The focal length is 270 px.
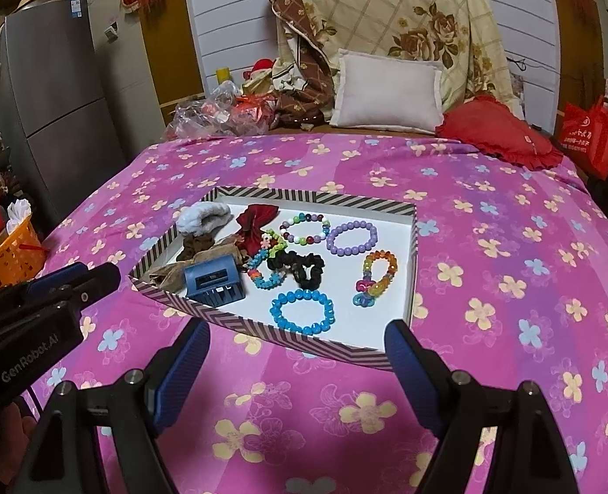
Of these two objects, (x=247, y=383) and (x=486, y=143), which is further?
(x=486, y=143)

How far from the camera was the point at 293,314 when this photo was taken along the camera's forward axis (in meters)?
0.273

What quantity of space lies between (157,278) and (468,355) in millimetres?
354

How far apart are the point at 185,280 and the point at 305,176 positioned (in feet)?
0.963

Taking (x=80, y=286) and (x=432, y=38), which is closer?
(x=80, y=286)

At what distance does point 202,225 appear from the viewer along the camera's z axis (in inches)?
14.31

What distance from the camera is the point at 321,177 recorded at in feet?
1.604

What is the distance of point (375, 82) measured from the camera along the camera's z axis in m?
0.823

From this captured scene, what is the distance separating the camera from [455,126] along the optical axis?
0.678m

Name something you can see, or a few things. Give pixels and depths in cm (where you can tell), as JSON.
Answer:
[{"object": "grey fridge", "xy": [57, 95]}, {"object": "rainbow bracelet", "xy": [377, 277]}, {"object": "black scrunchie", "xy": [298, 268], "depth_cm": 29.2}, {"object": "purple bracelet", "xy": [353, 237]}, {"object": "blue bead bracelet", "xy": [303, 312]}, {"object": "shallow striped tray", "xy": [412, 257]}]

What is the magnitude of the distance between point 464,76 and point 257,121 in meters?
0.813

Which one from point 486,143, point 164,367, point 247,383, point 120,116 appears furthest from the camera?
point 120,116

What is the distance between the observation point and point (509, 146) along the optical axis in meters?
0.529

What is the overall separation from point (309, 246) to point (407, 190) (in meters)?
0.222

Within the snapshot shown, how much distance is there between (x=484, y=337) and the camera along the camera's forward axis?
21.8 centimetres

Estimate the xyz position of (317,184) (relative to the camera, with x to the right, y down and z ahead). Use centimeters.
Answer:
(2.4, -11.3, 47.8)

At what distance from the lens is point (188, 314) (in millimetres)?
284

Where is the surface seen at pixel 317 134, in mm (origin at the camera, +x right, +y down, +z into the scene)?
(40, -320, 719)
